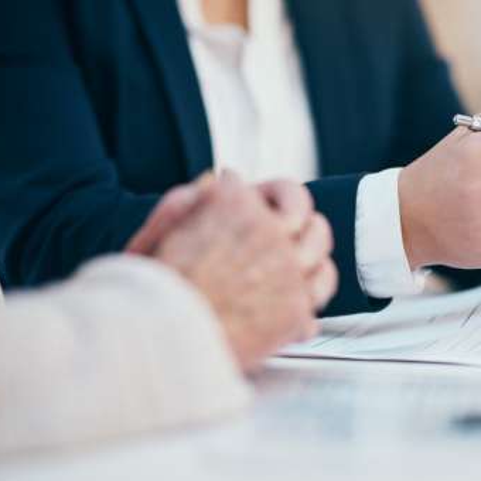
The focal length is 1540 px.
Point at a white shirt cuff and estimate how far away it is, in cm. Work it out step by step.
Pixel: (382, 239)
Edge pixels: (374, 174), (391, 296)
Size in pixels = √((391 − 374)² + (296 − 174)²) = 123 px
Physical size ≈ 7.3 cm
Depth = focal length × physical size ÷ size in pixels = 1540 × 7.3 ÷ 123 = 91.4 cm
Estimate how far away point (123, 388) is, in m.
0.669
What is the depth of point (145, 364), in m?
0.672
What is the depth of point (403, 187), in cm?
90.4
